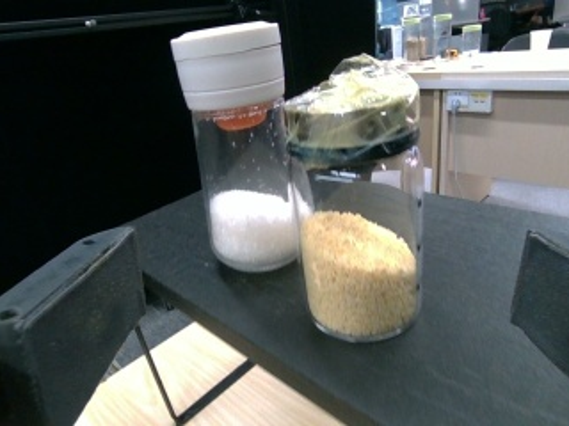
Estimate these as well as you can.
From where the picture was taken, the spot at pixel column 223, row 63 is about 7 inches away.
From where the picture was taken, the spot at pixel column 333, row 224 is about 6 inches away.
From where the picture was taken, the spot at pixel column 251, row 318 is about 8 inches away.
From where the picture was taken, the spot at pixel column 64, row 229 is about 45 inches away.
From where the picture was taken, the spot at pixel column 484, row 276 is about 8 inches away.
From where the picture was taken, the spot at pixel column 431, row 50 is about 77 inches away.
